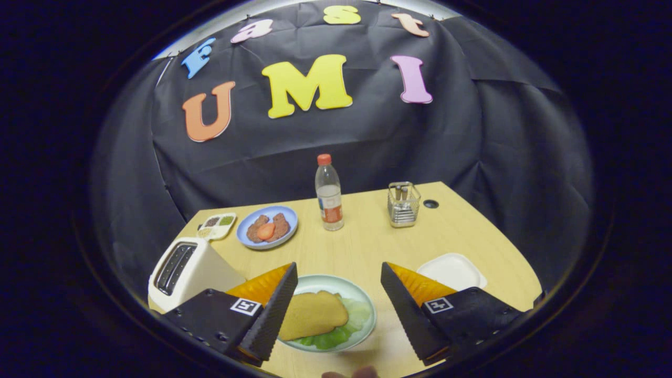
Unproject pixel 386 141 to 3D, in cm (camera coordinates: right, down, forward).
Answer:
(19.7, -25.4, 69.2)

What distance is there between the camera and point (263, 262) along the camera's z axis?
348 millimetres

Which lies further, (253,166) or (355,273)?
(253,166)

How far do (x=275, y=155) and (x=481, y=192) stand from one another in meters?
1.076

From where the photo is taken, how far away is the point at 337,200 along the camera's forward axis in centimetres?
41.8

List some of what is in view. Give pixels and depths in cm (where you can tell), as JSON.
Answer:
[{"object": "white toaster", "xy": [184, 271]}, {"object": "leafy greens", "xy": [341, 331]}, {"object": "blue plate", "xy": [267, 227], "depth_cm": 44.7}, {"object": "metal wire holder", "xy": [403, 205]}, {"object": "white tray", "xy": [453, 271], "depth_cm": 25.5}, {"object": "clear bottle", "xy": [329, 194]}]

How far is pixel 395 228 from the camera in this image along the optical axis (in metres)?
0.440

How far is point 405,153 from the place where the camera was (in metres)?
0.728

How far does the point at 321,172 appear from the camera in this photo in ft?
1.256

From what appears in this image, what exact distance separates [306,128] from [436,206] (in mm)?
594

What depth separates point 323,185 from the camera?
39.1 centimetres

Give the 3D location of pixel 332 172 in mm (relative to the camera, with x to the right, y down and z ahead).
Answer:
(-21, -52, 388)

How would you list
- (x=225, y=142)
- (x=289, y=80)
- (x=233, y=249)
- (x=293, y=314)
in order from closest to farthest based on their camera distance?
(x=293, y=314) → (x=233, y=249) → (x=289, y=80) → (x=225, y=142)

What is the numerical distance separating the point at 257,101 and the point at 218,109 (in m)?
0.206

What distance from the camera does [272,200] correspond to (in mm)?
741

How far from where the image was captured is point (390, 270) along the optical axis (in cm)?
12.3

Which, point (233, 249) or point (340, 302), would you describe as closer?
point (340, 302)

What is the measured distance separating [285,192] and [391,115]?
61.5 cm
